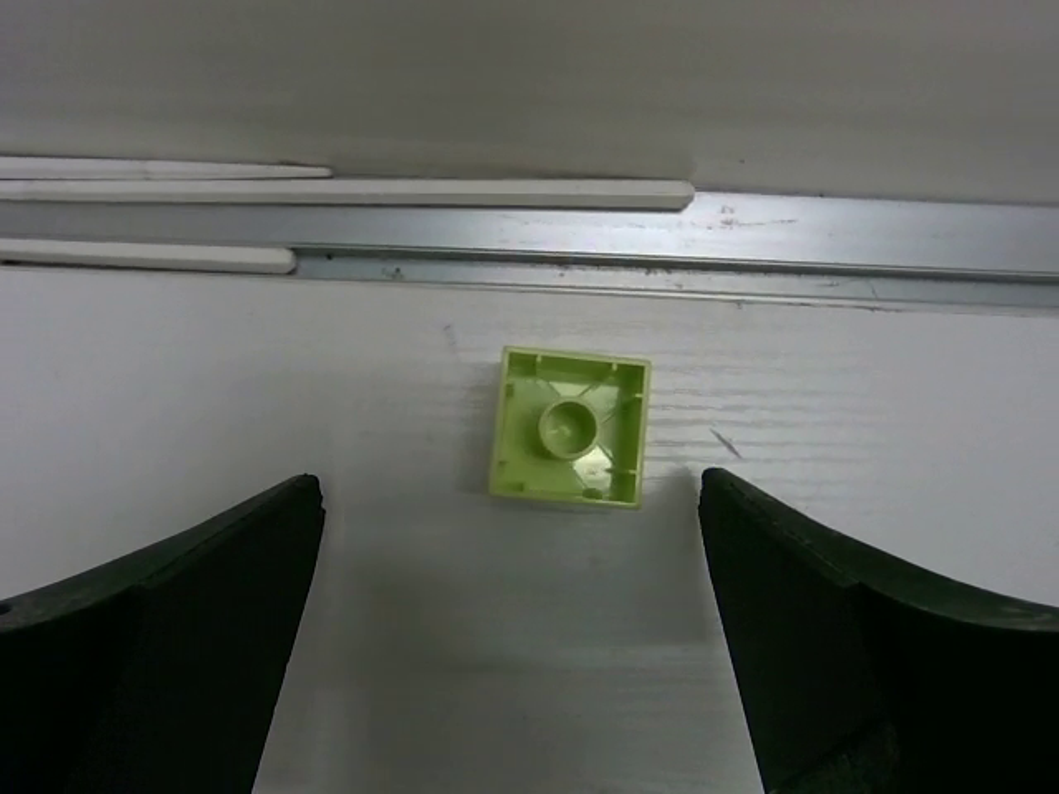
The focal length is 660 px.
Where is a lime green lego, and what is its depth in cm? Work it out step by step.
Position in the image: (571, 414)
Edges: (564, 500), (578, 355)
Size in the image = √((578 − 564)² + (500 − 355)²) = 146 px
True size ≈ 3.2 cm
Depth = focal length × true size / size in the image = 660 × 3.2 / 146 = 14.5 cm
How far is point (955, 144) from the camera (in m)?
0.169
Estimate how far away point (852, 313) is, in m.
0.164
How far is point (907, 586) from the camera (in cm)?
7.9
